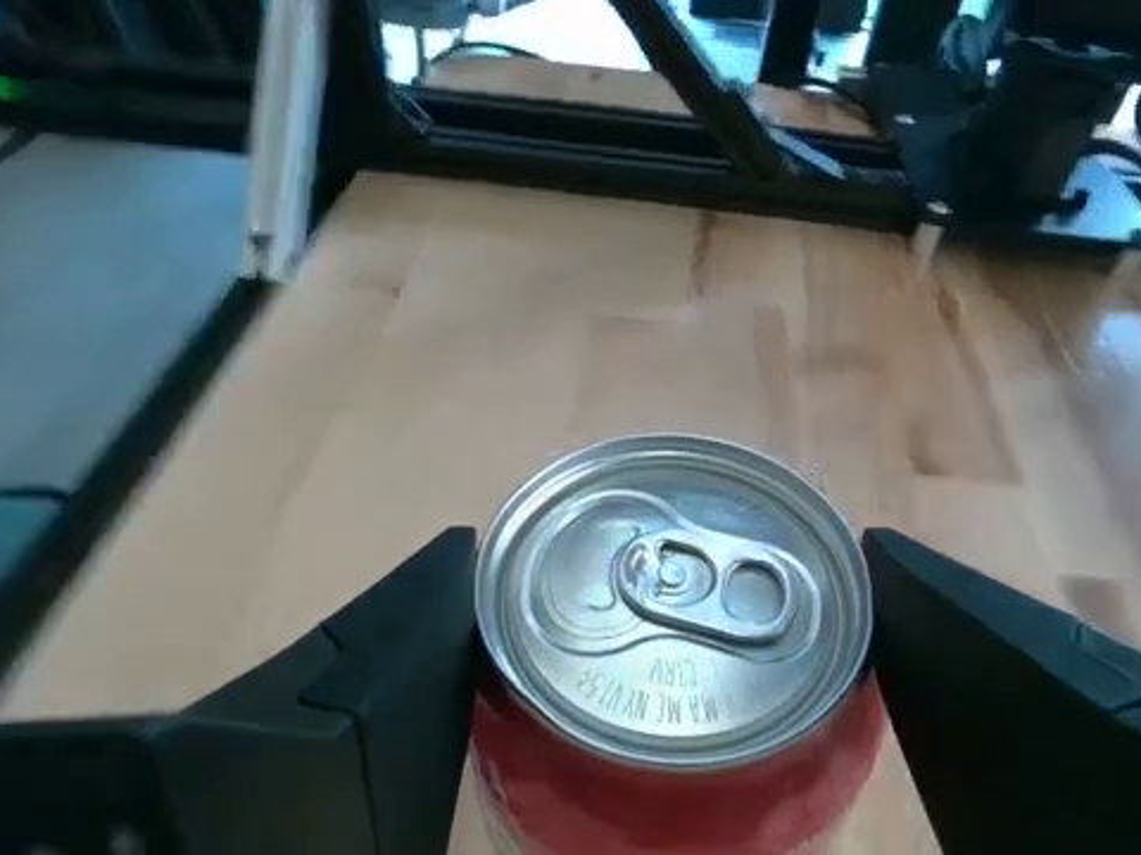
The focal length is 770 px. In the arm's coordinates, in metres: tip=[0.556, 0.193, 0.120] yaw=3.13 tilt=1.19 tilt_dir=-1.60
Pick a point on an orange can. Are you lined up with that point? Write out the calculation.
Orange can: at (671, 623)
Where the gripper would land if lowered vertically: (688, 561)
Error right in the picture ≈ -0.004 m
Error up in the picture ≈ -0.014 m
Picture right, in the arm's axes = (cos(yaw), sin(yaw)) = (cos(3.13), sin(3.13)) = (-1.000, 0.012)
Picture up, in the arm's axes = (-sin(yaw), cos(yaw)) = (-0.012, -1.000)
Move = error right × picture right + error up × picture up = -0.004 × (-1.000, 0.012) + (-0.014) × (-0.012, -1.000) = (0.004, 0.014) m
Goal = tip + move = (0.556, 0.193) + (0.004, 0.014) = (0.560, 0.207) m
Length of the move = √(0.004² + 0.014²) = 0.015 m
Lined up (within 0.02 m)? 0.015 < 0.02, so yes
